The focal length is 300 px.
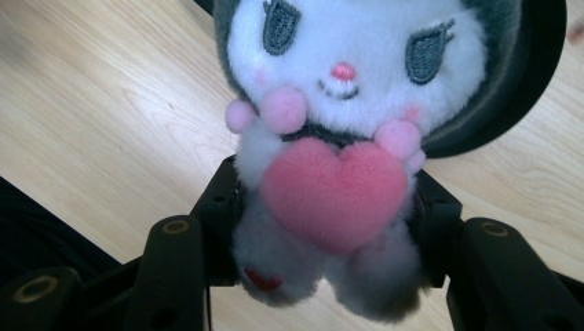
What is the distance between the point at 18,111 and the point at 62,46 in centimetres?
7.3

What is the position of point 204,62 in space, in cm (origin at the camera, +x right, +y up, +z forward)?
(-7.0, 8.2, 24.0)

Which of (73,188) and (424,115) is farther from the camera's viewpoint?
(73,188)

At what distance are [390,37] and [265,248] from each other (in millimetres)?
58

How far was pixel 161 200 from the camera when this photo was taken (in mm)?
266

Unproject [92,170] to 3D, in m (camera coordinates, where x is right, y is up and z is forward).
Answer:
(-0.178, -0.005, 0.267)

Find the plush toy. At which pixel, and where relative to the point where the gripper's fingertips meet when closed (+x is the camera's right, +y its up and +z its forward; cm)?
[345,138], offset (0.4, 1.3, -4.0)

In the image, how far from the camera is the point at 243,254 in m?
0.077

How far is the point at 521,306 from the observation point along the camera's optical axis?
49 millimetres

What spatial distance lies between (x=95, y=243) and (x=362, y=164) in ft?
0.989

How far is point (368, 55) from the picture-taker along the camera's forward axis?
0.216ft

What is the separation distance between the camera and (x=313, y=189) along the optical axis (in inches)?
2.70

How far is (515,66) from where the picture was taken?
0.708 feet

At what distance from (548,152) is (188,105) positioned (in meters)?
0.287

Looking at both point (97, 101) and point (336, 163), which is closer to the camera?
point (336, 163)

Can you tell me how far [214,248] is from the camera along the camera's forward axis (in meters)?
0.079

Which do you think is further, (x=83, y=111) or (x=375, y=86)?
(x=83, y=111)

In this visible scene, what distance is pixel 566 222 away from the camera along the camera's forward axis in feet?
0.780
